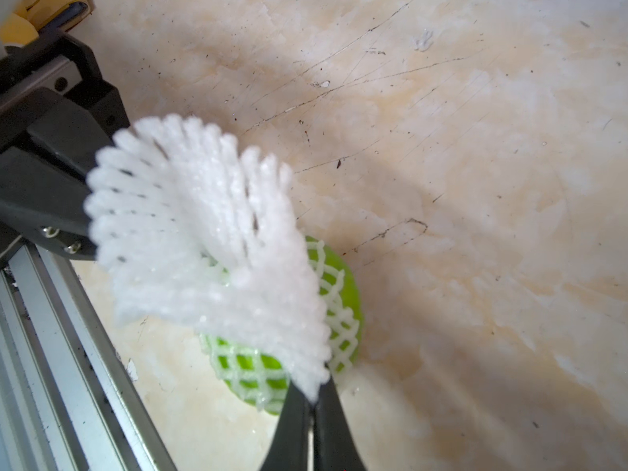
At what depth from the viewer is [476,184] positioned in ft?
0.553

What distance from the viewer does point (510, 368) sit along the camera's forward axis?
141mm

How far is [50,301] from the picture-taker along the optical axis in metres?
0.216

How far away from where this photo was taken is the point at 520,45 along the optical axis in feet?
0.615

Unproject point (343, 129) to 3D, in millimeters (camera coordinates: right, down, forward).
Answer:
(21, -73, 199)

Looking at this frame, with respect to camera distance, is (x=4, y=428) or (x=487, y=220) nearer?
(x=487, y=220)

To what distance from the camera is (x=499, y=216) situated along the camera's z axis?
161 mm

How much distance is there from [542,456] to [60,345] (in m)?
0.312

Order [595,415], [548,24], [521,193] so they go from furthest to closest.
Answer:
[548,24]
[521,193]
[595,415]

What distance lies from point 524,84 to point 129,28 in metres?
0.394

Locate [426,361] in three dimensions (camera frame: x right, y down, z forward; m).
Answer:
(0.061, 0.064, 0.149)

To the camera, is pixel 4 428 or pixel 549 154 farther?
pixel 4 428

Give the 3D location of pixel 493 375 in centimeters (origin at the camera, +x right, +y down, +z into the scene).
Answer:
(9.1, 6.6, 14.1)

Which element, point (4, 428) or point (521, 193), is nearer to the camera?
point (521, 193)

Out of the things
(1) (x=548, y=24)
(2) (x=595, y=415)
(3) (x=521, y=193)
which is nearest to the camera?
(2) (x=595, y=415)

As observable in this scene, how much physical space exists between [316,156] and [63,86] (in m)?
0.141

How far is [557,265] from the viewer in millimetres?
149

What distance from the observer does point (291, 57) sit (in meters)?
0.229

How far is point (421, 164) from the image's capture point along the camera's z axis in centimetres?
17.9

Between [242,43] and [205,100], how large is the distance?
64 millimetres

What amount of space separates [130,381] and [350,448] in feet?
0.629

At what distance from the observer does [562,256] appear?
14.9cm

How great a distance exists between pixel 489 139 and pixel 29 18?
1.730 ft
